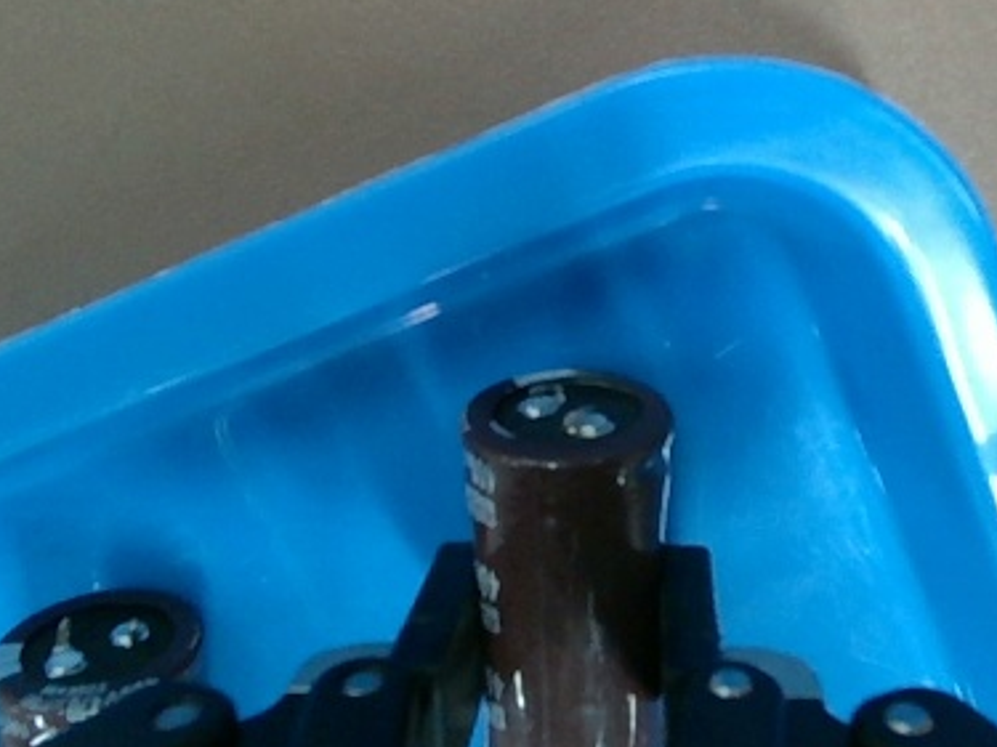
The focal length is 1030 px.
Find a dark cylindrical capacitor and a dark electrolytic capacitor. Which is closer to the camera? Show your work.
Dark cylindrical capacitor: at (99, 647), depth ≈ 15.7 cm
Dark electrolytic capacitor: at (564, 442), depth ≈ 13.5 cm
Compare the depths: 13.5 < 15.7
Closer: dark electrolytic capacitor
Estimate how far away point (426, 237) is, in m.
0.124
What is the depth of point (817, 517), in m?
0.167
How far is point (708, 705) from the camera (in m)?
0.114
